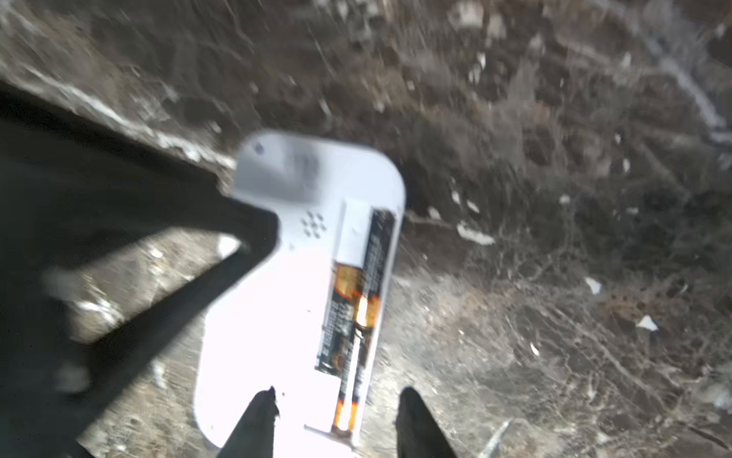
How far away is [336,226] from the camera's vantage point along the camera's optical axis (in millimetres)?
140

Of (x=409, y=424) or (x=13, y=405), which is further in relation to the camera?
(x=409, y=424)

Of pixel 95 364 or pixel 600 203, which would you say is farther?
pixel 600 203

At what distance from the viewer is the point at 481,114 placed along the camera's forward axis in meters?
0.177

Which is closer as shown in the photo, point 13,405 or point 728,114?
point 13,405

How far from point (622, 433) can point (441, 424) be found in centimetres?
8.4

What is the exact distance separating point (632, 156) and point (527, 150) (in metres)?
0.045

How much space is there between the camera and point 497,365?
0.614ft

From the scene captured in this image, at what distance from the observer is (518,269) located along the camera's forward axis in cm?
18.2

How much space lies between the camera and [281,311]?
5.73 inches

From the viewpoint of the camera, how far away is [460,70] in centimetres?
17.6

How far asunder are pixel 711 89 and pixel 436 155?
0.121m

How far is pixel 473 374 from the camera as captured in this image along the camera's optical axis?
0.189 m

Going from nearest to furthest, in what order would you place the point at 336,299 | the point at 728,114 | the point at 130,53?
the point at 336,299
the point at 728,114
the point at 130,53

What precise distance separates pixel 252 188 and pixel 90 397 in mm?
87

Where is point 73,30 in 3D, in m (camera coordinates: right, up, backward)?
(-0.184, 0.116, -0.192)

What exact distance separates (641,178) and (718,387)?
0.095m

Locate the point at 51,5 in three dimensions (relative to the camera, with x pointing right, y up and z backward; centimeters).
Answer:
(-20.0, 13.2, -19.2)

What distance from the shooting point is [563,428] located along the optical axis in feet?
0.614

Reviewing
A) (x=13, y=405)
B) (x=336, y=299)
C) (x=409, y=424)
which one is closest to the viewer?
(x=13, y=405)

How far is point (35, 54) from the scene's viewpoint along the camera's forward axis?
0.642 feet

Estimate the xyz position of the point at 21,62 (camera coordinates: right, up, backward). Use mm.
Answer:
(-225, 101, -197)

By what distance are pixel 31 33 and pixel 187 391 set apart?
0.236m
